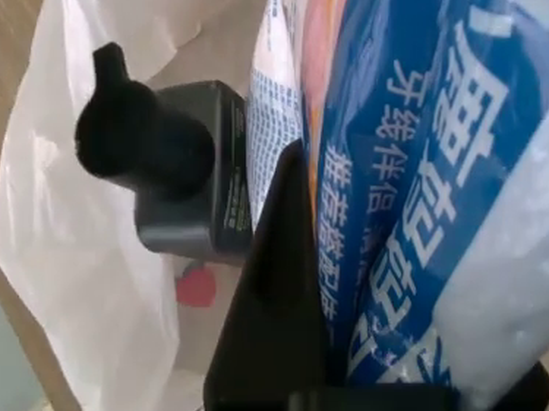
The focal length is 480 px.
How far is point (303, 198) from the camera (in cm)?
9.4
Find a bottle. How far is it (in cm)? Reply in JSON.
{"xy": [158, 138], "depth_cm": 14.7}
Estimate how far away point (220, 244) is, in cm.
16.5
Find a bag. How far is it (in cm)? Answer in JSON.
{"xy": [84, 256], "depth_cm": 20.1}
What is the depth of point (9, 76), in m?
0.342
